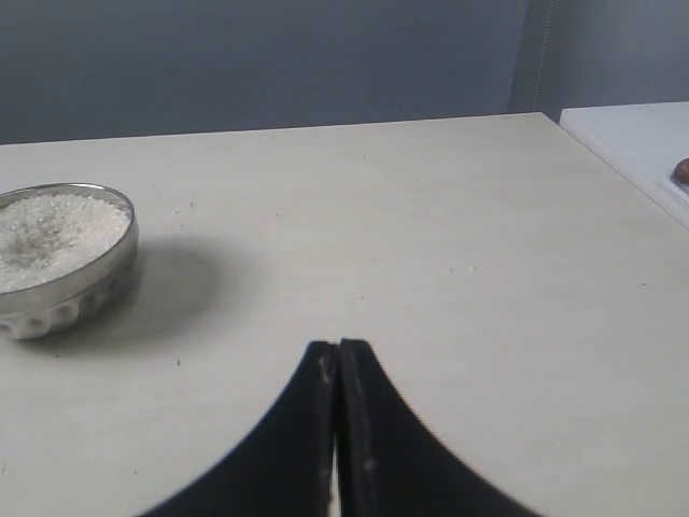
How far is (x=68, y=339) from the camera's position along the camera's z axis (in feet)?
1.21

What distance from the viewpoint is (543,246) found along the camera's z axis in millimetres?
457

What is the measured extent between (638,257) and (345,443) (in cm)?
42.8

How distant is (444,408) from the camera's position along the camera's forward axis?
12.61 inches

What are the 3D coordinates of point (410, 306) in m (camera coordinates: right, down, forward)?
(0.051, 0.052, 0.395)

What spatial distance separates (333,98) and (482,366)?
25.97 inches

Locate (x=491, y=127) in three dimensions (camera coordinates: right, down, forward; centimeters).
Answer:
(18.7, -13.6, 66.9)

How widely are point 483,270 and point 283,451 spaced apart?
37.7 centimetres

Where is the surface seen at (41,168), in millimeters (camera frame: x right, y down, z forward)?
(-329, -74, 585)

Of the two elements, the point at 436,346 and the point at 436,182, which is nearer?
the point at 436,346

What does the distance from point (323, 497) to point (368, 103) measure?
908 millimetres

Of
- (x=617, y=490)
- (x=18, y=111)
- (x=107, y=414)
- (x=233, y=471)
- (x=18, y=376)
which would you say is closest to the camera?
(x=233, y=471)

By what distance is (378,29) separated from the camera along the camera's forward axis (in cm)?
86.4

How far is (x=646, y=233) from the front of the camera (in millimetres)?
473

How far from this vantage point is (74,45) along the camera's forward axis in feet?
2.61

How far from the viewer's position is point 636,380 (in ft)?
1.11

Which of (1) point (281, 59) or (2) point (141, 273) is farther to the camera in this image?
(1) point (281, 59)

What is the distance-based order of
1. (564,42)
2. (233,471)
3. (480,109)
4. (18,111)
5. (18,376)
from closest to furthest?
(233,471), (18,376), (18,111), (564,42), (480,109)

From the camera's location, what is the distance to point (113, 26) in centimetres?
79.1

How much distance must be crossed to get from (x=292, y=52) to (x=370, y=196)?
43.1cm

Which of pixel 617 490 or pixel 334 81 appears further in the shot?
pixel 334 81

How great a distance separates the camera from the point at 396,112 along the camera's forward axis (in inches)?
37.45

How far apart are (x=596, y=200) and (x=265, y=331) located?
1.145 ft
